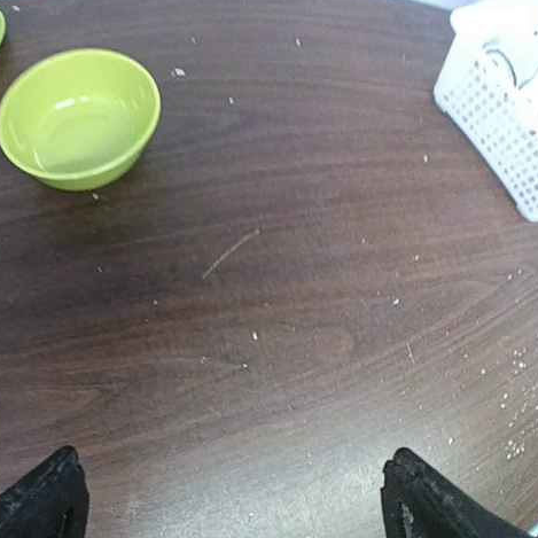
<question>Give the along-axis distance from the fingertip plane to the green bowl located at x=77, y=118.</question>
<answer>roughly 230 mm</answer>
<question>Calculate the end-effector-frame translation, excluding approach, that aligns the gripper with the white basket located at x=488, y=108.</question>
<answer>right: 257 mm, up: 114 mm</answer>
<question>Is the white basket located at x=488, y=108 beyond where the jaws end up after a 200 mm advance along their pointing direction?</question>
<answer>yes</answer>
<question>Need the left-right offset of the green bowl located at x=77, y=118 wrt the fingertips.</question>
<answer>left: 123 mm</answer>
